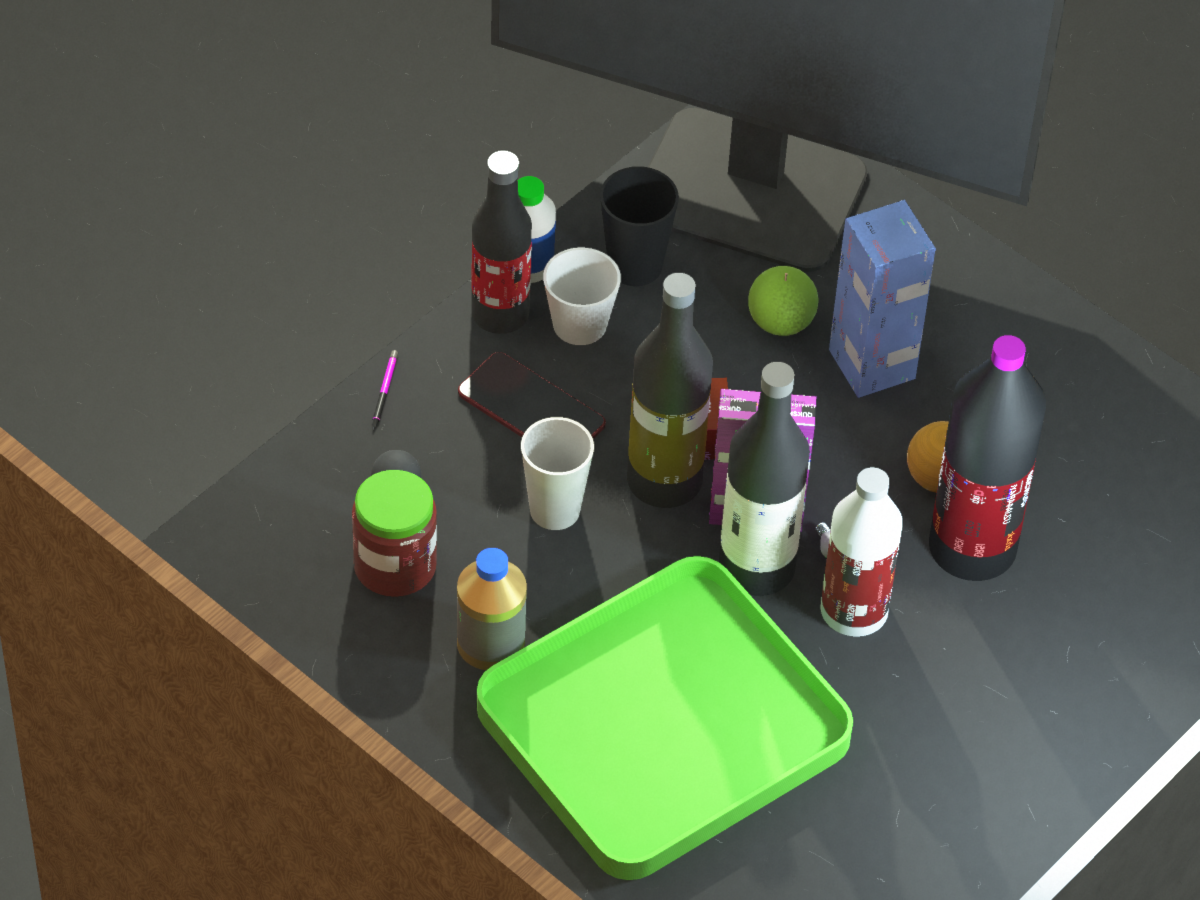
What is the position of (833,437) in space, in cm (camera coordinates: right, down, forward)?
(23.6, -1.3, 394.9)

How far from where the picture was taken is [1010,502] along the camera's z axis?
12.310 feet

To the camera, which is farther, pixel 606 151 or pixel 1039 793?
pixel 606 151

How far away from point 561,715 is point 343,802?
38.1cm

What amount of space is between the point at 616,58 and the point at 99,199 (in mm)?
1228

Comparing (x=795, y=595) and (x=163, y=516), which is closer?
(x=795, y=595)

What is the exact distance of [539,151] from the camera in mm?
5160

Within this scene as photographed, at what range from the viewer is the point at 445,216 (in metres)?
5.09

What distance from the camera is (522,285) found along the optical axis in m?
3.97

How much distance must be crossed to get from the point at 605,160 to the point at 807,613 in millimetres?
1457

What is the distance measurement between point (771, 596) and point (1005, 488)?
0.862 feet

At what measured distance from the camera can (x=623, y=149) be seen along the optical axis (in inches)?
203.43

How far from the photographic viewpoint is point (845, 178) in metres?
4.15

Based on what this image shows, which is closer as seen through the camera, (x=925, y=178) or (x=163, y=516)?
(x=163, y=516)

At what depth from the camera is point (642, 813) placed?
366.7 cm

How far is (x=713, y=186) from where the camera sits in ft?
13.57

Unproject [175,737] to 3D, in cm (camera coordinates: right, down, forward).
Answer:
(-39.0, 26.4, 359.4)
